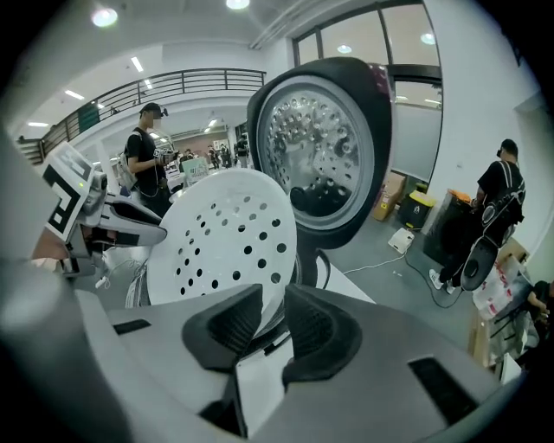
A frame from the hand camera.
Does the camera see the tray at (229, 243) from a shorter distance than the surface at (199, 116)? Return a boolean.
true
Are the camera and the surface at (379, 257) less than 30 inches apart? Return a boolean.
false
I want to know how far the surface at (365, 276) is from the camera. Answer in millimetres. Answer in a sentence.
Looking through the camera, the surface at (365, 276) is about 1092 millimetres away.
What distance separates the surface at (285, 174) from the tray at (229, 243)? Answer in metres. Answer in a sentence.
In the real scene, the surface at (285, 174) and the tray at (229, 243) are separated by 0.159 metres, point to point.
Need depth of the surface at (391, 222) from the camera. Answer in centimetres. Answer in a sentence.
The range from the camera to the surface at (391, 222) is 170.8 centimetres.
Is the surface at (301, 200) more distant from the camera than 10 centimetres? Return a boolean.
true
